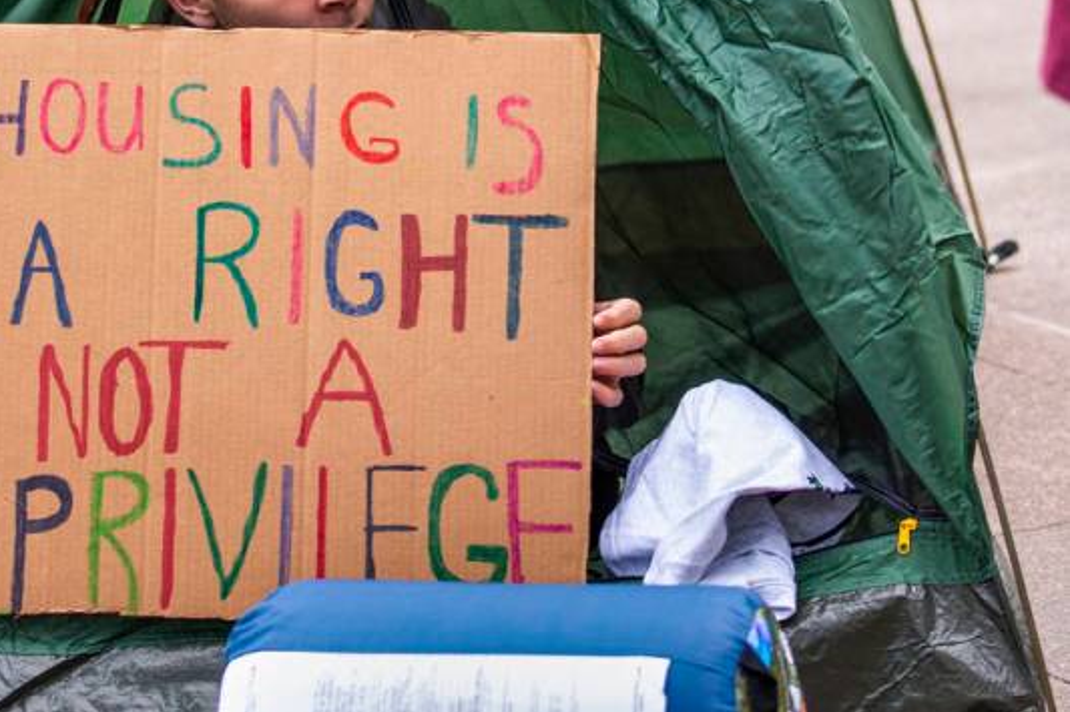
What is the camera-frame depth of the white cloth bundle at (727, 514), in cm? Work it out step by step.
Edges: (757, 393), (645, 584)
Actual span across the view ≈ 22.9 cm
Apparent span = sqrt((757 - 645)^2 + (584 - 393)^2) = 221 px
Focal length ≈ 2940 px
Distance from the camera = focal length * actual span / apparent span = 2940 * 22.9 / 221 = 304.6 cm
